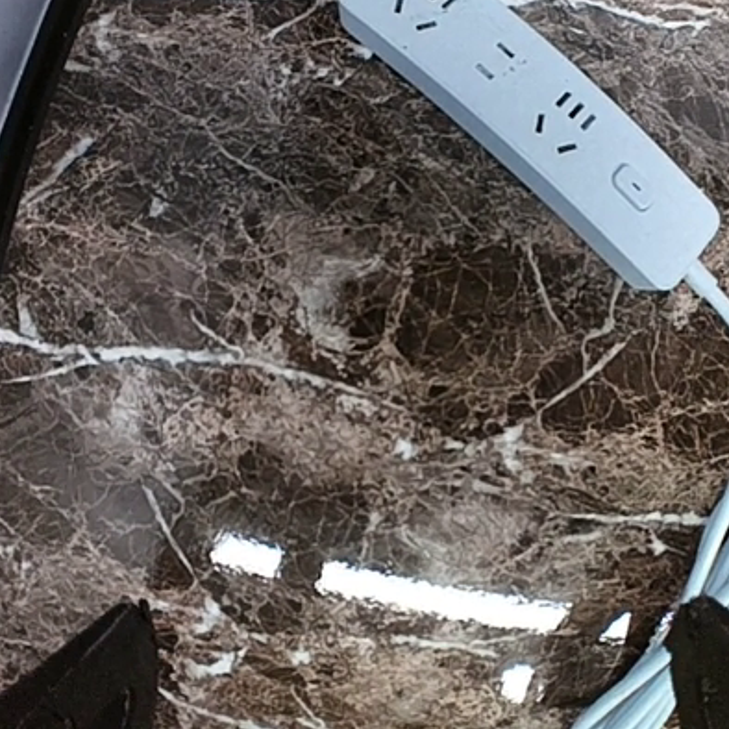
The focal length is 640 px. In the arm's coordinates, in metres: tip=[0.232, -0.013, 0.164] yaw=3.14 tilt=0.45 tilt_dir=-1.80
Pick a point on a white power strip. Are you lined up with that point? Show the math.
White power strip: pixel (518, 95)
Spot straight below the gripper: (375, 455)
Error right in the picture ~ 0.054 m
Error up in the picture ~ 0.136 m
Picture right, in the arm's axes = (cos(yaw), sin(yaw)) = (cos(3.14), sin(3.14)) = (-1.000, 0.002)
Picture up, in the arm's axes = (-sin(yaw), cos(yaw)) = (-0.002, -1.000)
Move = error right * picture right + error up * picture up = 0.054 * (-1.000, 0.002) + 0.136 * (-0.002, -1.000) = (-0.054, -0.136) m
Goal = tip + move = (0.232, -0.013) + (-0.054, -0.136) = (0.178, -0.149) m
Length of the move = sqrt((-0.054)**2 + (-0.136)**2) = 0.146 m
Lined up (within 0.02 m)? 0.146 >= 0.02, so no
